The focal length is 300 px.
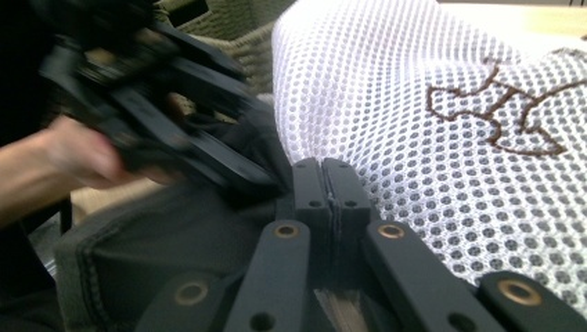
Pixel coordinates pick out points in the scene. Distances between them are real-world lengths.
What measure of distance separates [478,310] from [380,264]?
0.061 ft

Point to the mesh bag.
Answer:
(417, 125)

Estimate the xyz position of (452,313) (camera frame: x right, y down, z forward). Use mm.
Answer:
(25, 23, 47)

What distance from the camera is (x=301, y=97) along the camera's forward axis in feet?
0.439

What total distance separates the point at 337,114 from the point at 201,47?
8.9 cm

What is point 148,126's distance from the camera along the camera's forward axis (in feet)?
0.468

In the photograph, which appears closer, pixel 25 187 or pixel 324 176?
pixel 324 176

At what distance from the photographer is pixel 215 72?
0.170 meters

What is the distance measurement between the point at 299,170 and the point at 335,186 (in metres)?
0.015

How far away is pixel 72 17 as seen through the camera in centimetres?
13.8

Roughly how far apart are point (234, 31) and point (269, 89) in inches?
16.02

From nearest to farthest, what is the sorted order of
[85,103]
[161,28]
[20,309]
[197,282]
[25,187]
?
[197,282] < [85,103] < [161,28] < [25,187] < [20,309]

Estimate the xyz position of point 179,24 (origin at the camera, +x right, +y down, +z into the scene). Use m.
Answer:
(-0.206, -0.256, 0.542)

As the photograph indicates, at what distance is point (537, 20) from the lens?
1.229 ft

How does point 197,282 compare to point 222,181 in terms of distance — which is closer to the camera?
point 197,282

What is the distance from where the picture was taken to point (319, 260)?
0.081m

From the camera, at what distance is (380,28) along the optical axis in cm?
16.4

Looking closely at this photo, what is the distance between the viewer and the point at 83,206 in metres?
0.329
